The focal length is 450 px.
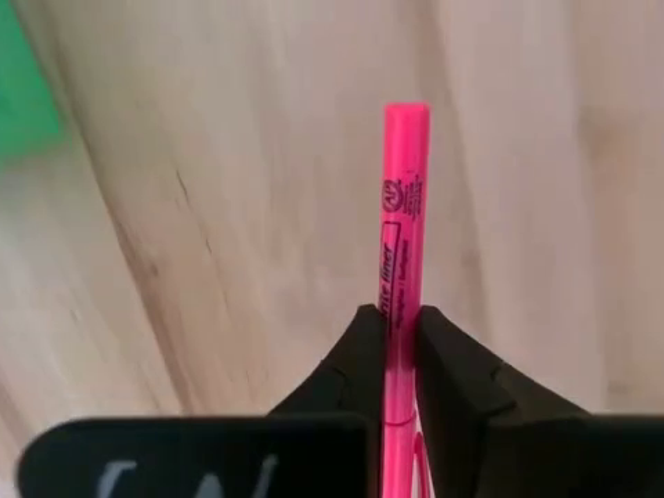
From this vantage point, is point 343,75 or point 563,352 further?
point 563,352

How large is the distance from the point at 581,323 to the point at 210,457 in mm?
194

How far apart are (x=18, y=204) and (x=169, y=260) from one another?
62mm

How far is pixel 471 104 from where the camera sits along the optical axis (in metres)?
0.172

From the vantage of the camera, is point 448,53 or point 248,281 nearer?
point 448,53

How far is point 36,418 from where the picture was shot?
20.4cm

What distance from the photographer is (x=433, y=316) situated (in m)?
0.097

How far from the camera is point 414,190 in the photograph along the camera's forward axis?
95mm

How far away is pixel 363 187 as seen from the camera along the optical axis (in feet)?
0.588

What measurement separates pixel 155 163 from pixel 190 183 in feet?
0.049

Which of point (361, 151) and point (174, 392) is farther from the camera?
point (174, 392)

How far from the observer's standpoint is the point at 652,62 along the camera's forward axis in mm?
166

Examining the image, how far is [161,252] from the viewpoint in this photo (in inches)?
7.34

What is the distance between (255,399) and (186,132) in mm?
116

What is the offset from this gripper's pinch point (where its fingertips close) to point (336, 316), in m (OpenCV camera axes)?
(-0.015, 0.008, 0.082)

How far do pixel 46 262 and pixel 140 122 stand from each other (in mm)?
70

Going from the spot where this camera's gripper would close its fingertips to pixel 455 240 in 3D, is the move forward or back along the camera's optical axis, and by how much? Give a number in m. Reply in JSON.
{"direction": "forward", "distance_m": 0.074}

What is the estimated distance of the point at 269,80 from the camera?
172 mm

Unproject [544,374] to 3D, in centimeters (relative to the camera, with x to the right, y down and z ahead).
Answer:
(9.5, 5.6, 19.4)

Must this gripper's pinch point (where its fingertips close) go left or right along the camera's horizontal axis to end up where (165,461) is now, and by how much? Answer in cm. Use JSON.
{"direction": "left", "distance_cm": 3.1}

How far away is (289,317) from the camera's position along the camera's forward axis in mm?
191

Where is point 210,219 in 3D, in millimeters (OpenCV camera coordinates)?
(-48, -12, 183)

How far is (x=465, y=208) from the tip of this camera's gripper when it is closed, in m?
0.089

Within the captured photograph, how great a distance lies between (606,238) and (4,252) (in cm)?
24.8

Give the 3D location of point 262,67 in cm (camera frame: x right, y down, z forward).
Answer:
(-2.6, -6.9, 17.1)
